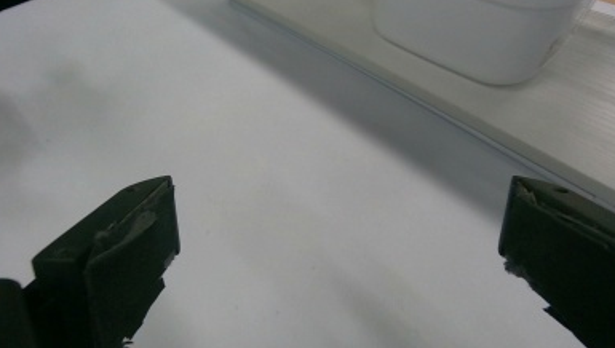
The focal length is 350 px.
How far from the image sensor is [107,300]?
2.51 inches

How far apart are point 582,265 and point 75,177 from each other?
254 mm

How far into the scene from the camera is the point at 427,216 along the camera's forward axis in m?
0.186

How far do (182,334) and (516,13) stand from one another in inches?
8.90

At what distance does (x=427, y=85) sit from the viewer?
22.1 cm

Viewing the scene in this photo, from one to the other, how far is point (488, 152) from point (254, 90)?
0.162m

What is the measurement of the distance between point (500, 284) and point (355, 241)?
0.070 meters

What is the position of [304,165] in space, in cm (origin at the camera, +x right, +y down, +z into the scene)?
(-0.2, -0.5, 21.2)

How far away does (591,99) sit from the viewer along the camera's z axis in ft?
0.666

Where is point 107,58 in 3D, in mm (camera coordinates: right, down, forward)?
(-171, -99, 294)

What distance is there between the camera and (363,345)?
15.3 cm

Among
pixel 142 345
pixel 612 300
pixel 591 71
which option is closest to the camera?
pixel 612 300

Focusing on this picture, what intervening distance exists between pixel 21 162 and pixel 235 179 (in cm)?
15.1

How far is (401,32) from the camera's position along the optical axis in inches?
9.16

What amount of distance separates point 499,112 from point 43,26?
1.328ft

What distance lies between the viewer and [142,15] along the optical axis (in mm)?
332

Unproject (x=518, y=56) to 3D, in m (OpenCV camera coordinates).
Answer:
(0.118, -0.066, 0.192)

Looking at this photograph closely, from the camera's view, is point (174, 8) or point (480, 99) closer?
point (480, 99)

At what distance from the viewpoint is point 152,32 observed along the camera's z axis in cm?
31.2

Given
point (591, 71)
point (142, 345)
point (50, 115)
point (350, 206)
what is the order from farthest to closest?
point (50, 115) > point (591, 71) > point (350, 206) > point (142, 345)

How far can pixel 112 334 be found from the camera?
0.065 metres

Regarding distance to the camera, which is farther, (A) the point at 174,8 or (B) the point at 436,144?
(A) the point at 174,8

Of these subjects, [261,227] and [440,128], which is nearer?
[261,227]
